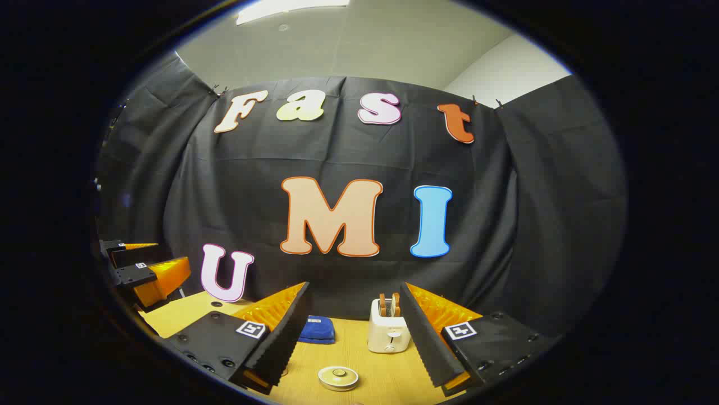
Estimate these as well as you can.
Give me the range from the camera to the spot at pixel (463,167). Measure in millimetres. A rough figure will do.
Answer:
705 millimeters
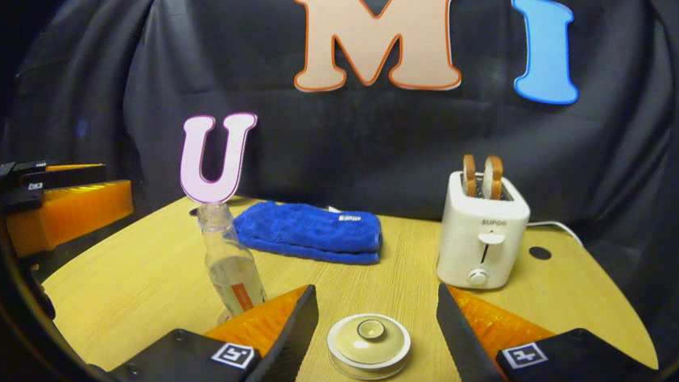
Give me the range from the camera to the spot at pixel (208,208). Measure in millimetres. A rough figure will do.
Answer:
254 millimeters
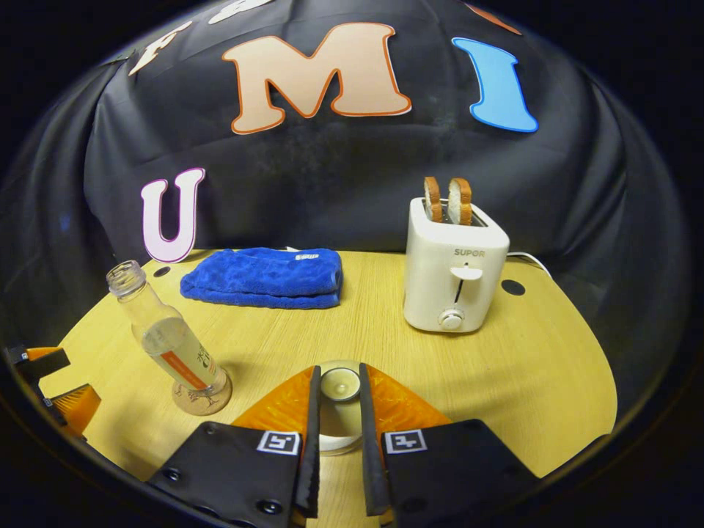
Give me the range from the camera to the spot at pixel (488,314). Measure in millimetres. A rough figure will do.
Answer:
344 millimeters
